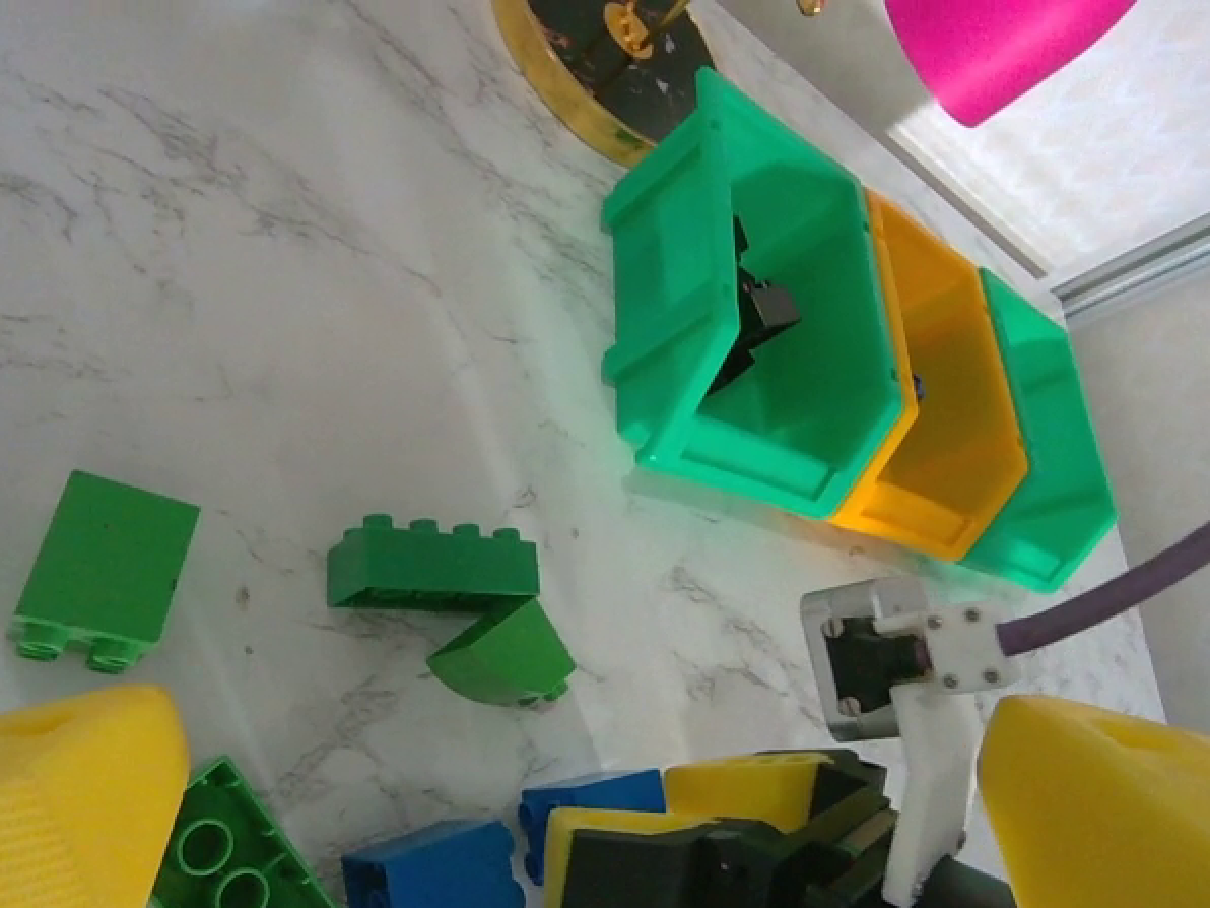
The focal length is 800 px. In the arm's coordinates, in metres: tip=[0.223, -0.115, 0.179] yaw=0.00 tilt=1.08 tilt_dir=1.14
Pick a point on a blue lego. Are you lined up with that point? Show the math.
Blue lego: pixel (435, 894)
Where the gripper would land if lowered vertically: (225, 779)
Error right in the image ≈ 0.059 m
Error up in the image ≈ -0.027 m
Image right, in the arm's axes = (cos(yaw), sin(yaw)) = (cos(0.00), sin(0.00)) = (1.000, 0.000)
Image up, in the arm's axes = (-sin(yaw), cos(yaw)) = (0.000, 1.000)
Move = error right × image right + error up × image up = 0.059 × (1.000, 0.000) + (-0.027) × (0.000, 1.000) = (0.059, -0.027) m
New position = tip + move = (0.223, -0.115) + (0.059, -0.027) = (0.282, -0.142) m
Distance to move = √(0.059² + (-0.027)²) = 0.065 m
Lined up (within 0.02 m)? 0.065 ≥ 0.02, so no
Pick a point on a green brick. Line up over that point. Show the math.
Green brick: pixel (104, 573)
Where the gripper would land if lowered vertically: (225, 779)
Error right in the image ≈ -0.039 m
Error up in the image ≈ 0.045 m
Image right, in the arm's axes = (cos(yaw), sin(yaw)) = (cos(0.00), sin(0.00)) = (1.000, 0.000)
Image up, in the arm's axes = (-sin(yaw), cos(yaw)) = (0.000, 1.000)
Move = error right × image right + error up × image up = -0.039 × (1.000, 0.000) + 0.045 × (0.000, 1.000) = (-0.039, 0.045) m
New position = tip + move = (0.223, -0.115) + (-0.039, 0.045) = (0.184, -0.070) m
Distance to move = √((-0.039)² + 0.045²) = 0.060 m
Lined up already (within 0.02 m)? 0.060 ≥ 0.02, so no
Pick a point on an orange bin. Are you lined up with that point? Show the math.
Orange bin: pixel (949, 468)
Where the gripper would land if lowered vertically: (225, 779)
Error right in the image ≈ 0.369 m
Error up in the image ≈ 0.190 m
Image right, in the arm's axes = (cos(yaw), sin(yaw)) = (cos(0.00), sin(0.00)) = (1.000, 0.000)
Image up, in the arm's axes = (-sin(yaw), cos(yaw)) = (0.000, 1.000)
Move = error right × image right + error up × image up = 0.369 × (1.000, 0.000) + 0.190 × (0.000, 1.000) = (0.369, 0.190) m
New position = tip + move = (0.223, -0.115) + (0.369, 0.190) = (0.592, 0.075) m
Distance to move = √(0.369² + 0.190²) = 0.415 m
Lined up (within 0.02 m)? 0.415 ≥ 0.02, so no
